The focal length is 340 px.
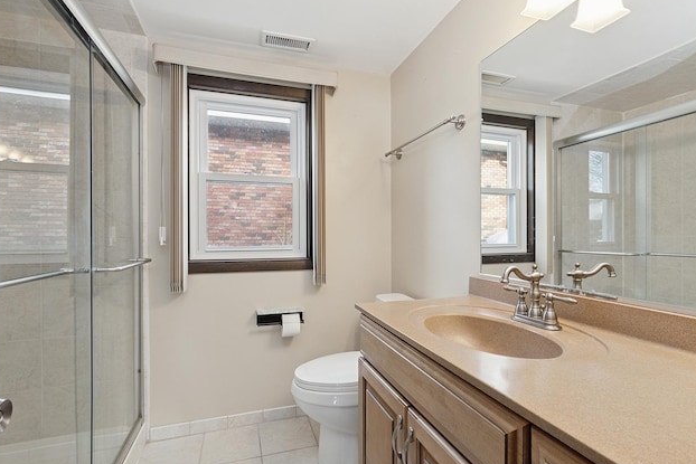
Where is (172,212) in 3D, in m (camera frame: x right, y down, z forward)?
(-0.96, -0.10, 1.86)

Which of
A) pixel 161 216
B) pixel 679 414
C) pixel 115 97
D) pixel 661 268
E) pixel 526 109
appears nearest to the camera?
pixel 679 414

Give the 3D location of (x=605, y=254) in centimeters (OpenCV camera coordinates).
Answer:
(79, 7, 106)

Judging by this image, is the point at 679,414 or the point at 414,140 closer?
the point at 679,414

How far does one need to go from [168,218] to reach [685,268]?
7.00ft

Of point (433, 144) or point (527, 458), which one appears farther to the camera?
point (433, 144)

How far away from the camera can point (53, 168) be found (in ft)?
3.84

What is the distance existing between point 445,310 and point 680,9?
3.57 feet

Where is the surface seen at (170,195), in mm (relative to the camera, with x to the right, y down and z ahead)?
(-972, -203, 1868)

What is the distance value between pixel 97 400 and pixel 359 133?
1961 mm

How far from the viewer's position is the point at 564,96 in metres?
1.20

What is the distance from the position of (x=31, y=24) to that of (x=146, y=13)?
2.54ft

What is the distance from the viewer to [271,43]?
1.93m

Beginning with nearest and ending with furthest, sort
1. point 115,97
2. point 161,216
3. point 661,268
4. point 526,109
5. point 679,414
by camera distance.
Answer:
point 679,414, point 661,268, point 526,109, point 115,97, point 161,216

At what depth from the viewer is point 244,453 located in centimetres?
178

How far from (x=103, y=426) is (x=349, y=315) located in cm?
135

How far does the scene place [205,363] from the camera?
1.98 meters

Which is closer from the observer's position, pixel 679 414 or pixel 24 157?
pixel 679 414

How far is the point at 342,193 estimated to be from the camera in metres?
2.23

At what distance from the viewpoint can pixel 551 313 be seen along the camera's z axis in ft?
3.45

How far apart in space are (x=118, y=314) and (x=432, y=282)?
1584 mm

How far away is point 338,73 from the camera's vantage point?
7.25 ft

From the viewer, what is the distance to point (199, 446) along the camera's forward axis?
1.84 metres
